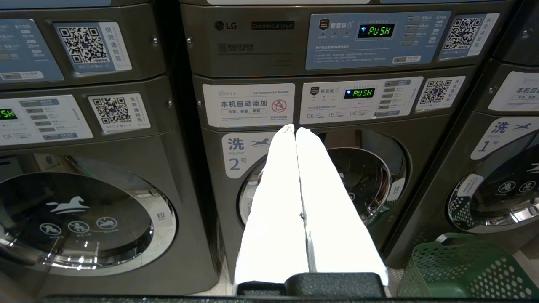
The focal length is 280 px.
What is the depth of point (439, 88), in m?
0.637
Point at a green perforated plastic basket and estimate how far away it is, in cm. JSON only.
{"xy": [459, 269], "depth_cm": 114.2}
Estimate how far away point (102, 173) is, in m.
0.665
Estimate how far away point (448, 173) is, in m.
0.849
